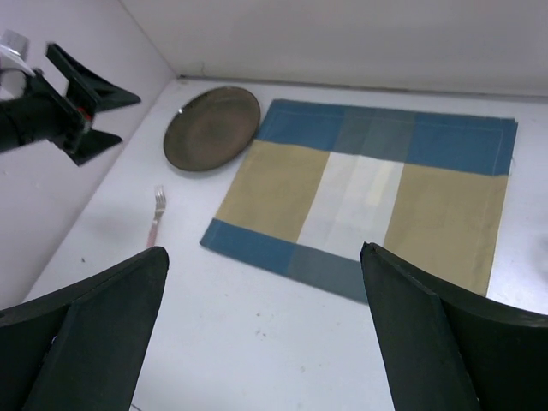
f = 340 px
depth order point <227, 270> vs point <354, 346> - farther: point <227, 270>
point <136, 187> camera depth: 0.780 metres
camera depth of point <390, 68>: 0.651 metres
more remote of point <506, 59> and point <36, 215>: point <36, 215>
estimated depth of point <520, 28>: 0.497 metres
